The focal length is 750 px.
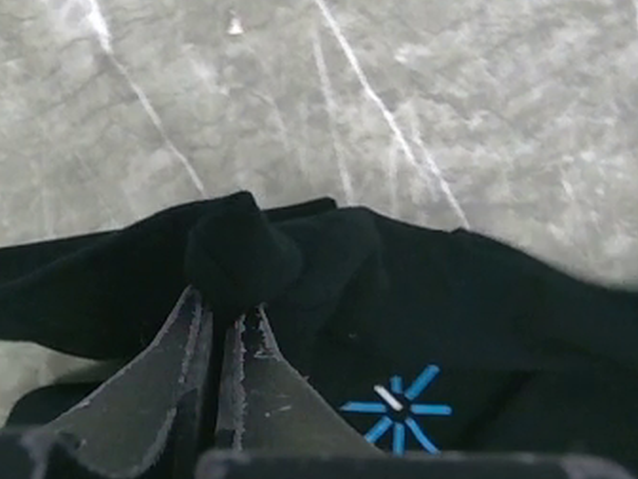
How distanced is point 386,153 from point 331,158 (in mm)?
29

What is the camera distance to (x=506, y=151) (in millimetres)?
377

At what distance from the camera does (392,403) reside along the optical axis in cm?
32.7

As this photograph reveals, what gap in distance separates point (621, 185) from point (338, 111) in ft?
0.536

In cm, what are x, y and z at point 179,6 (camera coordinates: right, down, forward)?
(-6.2, -10.3, 32.1)

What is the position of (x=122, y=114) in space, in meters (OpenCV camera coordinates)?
(-0.082, -0.052, 0.303)

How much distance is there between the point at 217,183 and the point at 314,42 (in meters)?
0.084

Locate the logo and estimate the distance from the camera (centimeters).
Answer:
[397, 411], 32.7 centimeters

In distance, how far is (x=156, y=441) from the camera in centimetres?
7.5

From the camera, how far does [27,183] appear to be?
284 millimetres

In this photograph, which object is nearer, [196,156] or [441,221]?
[196,156]

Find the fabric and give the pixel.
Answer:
[243, 257]

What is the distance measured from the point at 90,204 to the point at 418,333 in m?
0.151

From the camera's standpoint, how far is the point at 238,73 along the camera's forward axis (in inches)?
12.87

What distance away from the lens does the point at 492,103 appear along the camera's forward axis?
378 mm

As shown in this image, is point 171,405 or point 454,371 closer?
point 171,405

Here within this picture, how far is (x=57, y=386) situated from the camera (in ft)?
0.910

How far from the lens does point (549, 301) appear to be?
347 millimetres

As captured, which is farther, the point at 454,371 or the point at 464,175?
the point at 464,175
